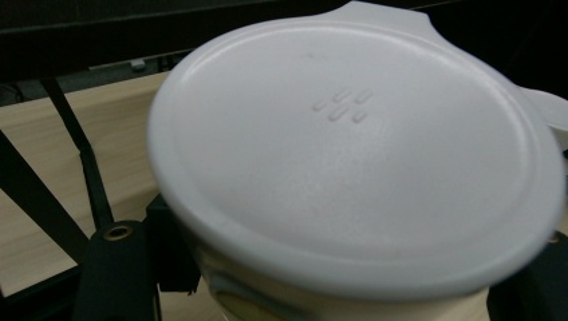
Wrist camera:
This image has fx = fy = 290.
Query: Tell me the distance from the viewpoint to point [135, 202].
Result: ~27.4 cm
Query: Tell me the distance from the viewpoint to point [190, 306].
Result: ~21.6 cm
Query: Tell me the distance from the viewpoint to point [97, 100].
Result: ~37.6 cm
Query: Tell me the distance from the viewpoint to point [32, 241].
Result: ~24.0 cm
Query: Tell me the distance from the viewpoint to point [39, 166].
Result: ~29.5 cm
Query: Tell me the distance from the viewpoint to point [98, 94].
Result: ~38.5 cm
